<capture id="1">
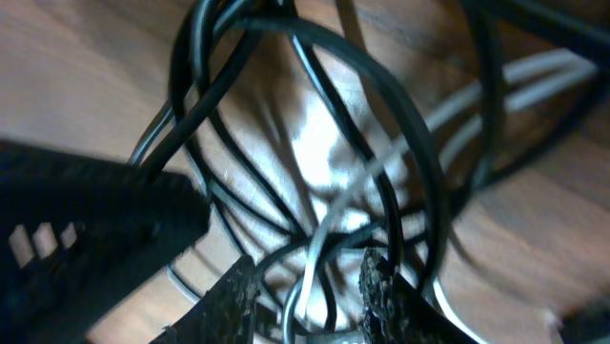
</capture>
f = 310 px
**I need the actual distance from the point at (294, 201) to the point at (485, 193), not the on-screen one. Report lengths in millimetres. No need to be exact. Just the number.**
69

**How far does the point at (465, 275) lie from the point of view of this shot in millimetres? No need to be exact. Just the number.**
113

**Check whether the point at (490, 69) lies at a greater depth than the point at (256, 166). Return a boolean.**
false

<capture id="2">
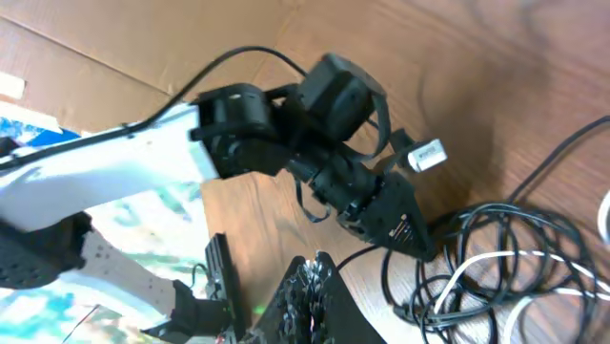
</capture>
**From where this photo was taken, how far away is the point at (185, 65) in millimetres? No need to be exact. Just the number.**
856

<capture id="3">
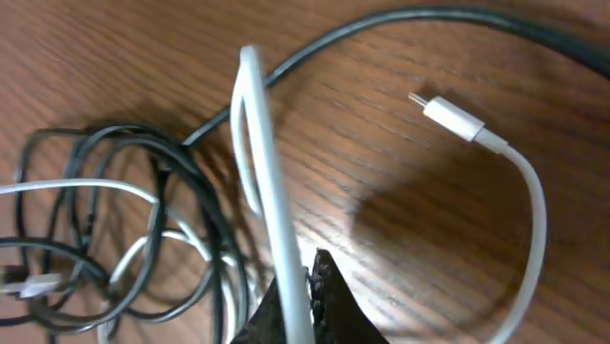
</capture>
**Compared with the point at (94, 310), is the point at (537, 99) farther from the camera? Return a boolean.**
false

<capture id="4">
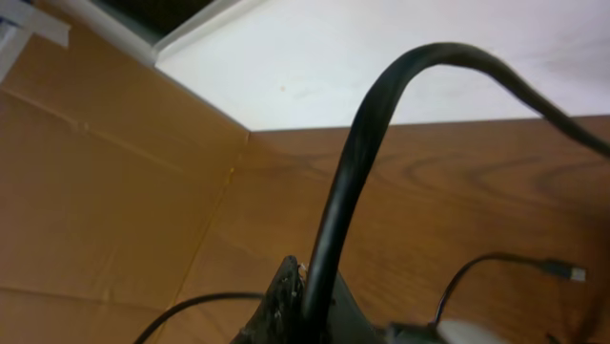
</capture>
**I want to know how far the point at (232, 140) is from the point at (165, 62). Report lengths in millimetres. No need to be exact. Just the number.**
308

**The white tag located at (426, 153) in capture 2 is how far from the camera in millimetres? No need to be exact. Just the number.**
322

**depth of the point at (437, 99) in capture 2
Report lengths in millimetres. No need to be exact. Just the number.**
410

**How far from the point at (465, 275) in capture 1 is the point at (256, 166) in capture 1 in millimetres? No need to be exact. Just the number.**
90

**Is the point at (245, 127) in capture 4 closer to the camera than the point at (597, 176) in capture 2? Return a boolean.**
false

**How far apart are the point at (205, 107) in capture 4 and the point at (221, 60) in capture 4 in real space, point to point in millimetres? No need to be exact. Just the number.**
293

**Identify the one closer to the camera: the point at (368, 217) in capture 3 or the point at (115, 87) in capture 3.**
point at (368, 217) in capture 3

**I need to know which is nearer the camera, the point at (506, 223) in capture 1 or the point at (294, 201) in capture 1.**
point at (506, 223) in capture 1

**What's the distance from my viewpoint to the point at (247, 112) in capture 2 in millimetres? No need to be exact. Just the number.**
258

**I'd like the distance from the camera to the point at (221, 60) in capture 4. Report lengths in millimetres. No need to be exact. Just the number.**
678

